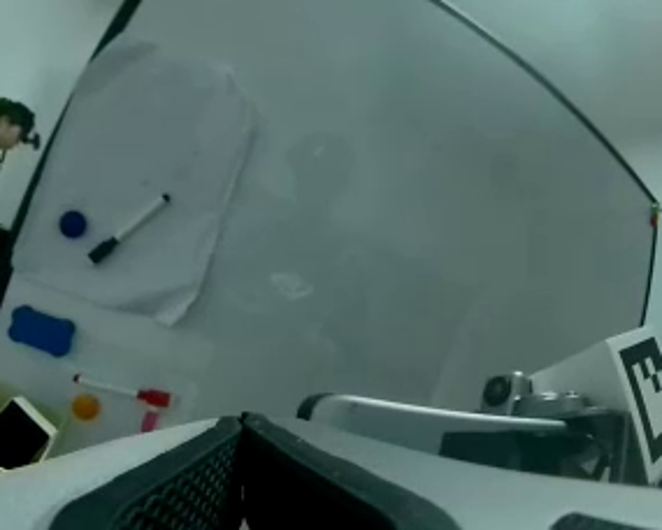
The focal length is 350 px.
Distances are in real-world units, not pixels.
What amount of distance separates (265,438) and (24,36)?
2.49 m

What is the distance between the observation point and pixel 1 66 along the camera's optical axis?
1206 millimetres

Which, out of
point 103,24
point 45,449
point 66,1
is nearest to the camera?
point 45,449

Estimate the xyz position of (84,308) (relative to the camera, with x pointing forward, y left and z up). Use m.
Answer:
(0.313, 0.259, -0.051)

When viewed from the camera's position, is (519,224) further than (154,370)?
Yes

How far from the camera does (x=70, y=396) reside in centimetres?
30.5

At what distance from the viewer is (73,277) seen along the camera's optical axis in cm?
30.6

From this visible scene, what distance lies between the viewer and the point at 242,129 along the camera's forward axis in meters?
0.37

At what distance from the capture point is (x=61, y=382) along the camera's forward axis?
302 mm

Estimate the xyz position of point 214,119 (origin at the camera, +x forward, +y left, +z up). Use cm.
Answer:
(35.5, 12.3, 16.3)

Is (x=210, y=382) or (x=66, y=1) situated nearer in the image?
(x=210, y=382)

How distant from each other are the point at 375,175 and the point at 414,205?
0.07 metres

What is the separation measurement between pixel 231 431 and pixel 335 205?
1.157 ft

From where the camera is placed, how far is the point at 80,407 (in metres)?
0.31

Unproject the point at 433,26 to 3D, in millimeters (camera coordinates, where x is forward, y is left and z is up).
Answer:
(501, -179, 366)

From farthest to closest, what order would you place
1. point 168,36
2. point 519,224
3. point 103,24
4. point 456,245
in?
point 103,24 → point 519,224 → point 456,245 → point 168,36

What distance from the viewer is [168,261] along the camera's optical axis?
347 mm

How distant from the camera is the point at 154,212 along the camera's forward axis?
339mm

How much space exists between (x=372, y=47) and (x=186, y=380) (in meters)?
0.49

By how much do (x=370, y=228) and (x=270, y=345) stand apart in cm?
18.7

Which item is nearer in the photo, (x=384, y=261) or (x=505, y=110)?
(x=384, y=261)

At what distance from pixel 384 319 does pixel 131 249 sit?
31.7 centimetres

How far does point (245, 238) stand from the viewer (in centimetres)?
38.2
